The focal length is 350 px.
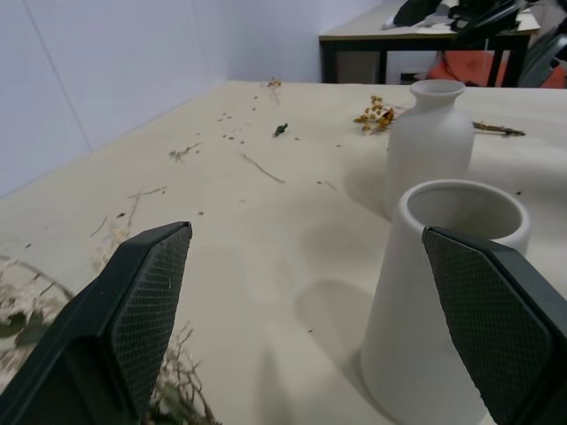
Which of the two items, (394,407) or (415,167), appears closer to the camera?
(394,407)

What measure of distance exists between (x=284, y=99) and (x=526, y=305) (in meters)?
0.767

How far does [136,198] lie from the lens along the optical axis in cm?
47.3

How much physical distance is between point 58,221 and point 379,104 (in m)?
0.544

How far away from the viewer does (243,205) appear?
42.8 centimetres

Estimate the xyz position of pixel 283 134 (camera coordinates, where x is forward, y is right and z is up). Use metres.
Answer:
(0.597, 0.001, 0.136)

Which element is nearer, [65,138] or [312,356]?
[312,356]

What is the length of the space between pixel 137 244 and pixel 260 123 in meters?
0.609

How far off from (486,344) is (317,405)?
180 mm

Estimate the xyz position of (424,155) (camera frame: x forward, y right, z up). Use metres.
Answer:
(0.308, 0.125, 0.052)

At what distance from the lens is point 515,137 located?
19.76 inches

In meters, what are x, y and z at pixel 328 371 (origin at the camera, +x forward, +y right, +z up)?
(0.243, 0.031, -0.110)

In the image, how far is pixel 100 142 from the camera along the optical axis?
65.3 centimetres

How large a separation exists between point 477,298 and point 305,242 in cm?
28.3

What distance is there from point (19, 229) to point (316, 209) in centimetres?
38.1

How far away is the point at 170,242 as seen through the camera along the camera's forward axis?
85 mm

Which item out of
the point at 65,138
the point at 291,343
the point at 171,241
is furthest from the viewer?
the point at 65,138

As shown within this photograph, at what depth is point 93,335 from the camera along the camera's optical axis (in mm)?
56

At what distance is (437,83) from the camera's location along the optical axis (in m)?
0.314

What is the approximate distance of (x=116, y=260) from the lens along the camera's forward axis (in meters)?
0.071

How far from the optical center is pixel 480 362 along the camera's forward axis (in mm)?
75

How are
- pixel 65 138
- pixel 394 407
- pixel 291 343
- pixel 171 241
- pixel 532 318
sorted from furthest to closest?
pixel 65 138
pixel 291 343
pixel 394 407
pixel 171 241
pixel 532 318

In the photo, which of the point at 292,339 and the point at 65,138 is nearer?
the point at 292,339
